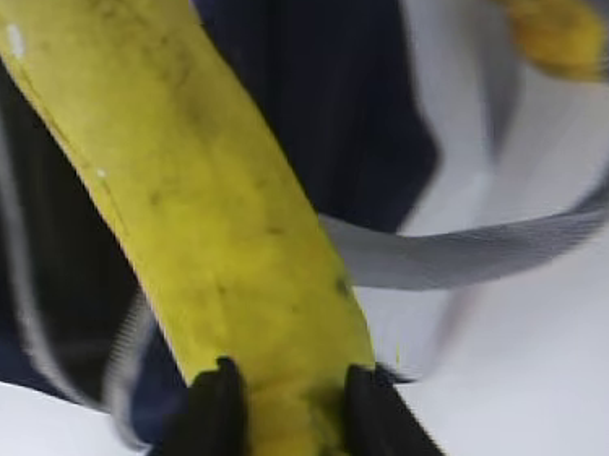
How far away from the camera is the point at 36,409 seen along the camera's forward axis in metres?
0.564

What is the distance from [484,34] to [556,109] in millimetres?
48

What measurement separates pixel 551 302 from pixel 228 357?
0.255 metres

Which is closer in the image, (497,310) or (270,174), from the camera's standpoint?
(270,174)

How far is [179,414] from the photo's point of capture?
10.0cm

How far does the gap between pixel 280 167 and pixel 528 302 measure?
24.7cm

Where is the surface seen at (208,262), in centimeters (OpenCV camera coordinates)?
(-1.4, 0.5, 11.3)

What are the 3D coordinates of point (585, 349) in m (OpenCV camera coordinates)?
(0.116, 0.050, 0.330)

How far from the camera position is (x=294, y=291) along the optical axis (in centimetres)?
11.3

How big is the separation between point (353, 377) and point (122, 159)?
46 millimetres

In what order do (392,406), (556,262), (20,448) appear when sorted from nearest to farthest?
1. (392,406)
2. (556,262)
3. (20,448)

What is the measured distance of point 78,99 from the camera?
118 millimetres

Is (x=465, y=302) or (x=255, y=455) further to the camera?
(x=465, y=302)

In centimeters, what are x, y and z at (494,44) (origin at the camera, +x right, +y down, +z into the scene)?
(8.4, -8.1, 35.7)

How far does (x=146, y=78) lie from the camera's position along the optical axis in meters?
0.117

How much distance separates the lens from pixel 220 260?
11.3cm

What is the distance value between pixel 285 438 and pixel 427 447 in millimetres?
20

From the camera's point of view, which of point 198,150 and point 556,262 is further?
point 556,262

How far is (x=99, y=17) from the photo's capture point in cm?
11.8

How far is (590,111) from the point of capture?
1.084 feet

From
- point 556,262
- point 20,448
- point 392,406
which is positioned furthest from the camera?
point 20,448

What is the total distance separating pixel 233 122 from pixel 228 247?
0.064 feet

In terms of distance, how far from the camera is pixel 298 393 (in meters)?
0.107
